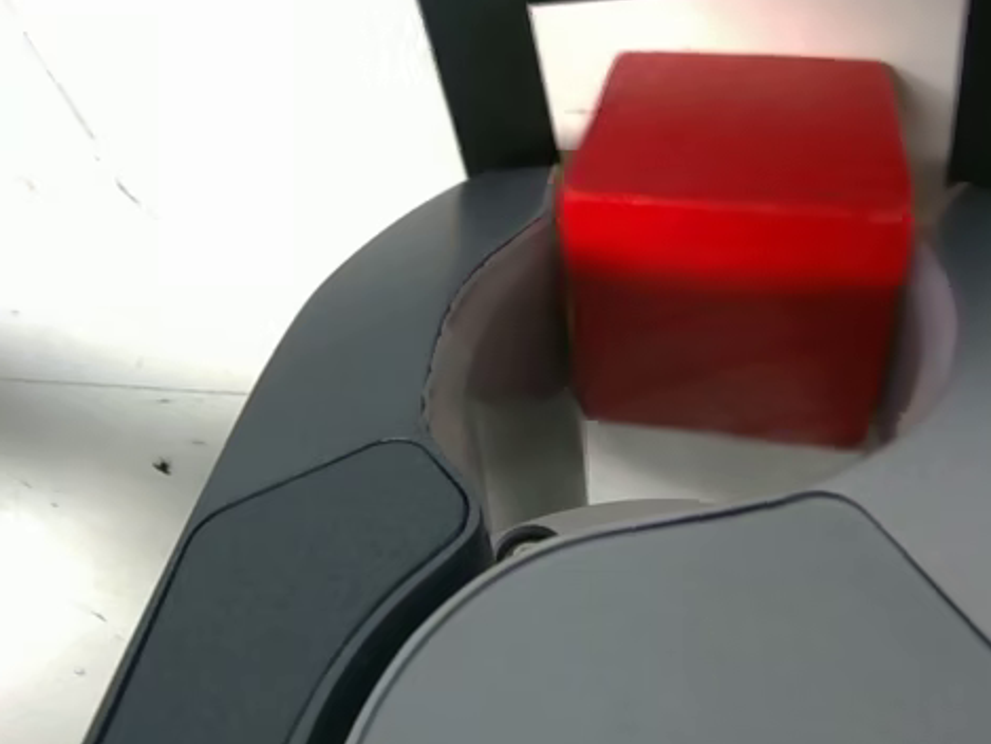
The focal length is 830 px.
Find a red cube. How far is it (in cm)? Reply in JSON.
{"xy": [736, 189], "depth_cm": 9.4}
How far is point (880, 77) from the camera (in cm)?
11.4
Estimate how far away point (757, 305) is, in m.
0.099
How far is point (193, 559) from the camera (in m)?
0.068
